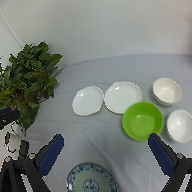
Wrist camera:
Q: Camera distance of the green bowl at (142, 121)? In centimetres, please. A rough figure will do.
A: 30
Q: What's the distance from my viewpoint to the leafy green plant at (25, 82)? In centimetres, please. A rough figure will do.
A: 50
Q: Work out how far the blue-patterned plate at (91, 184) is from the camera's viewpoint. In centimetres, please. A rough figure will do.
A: 23
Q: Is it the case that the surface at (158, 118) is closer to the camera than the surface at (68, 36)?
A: Yes
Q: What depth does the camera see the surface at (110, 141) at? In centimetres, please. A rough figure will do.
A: 31
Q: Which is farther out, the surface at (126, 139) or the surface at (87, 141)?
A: surface at (87, 141)
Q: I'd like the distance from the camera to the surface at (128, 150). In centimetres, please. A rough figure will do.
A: 27
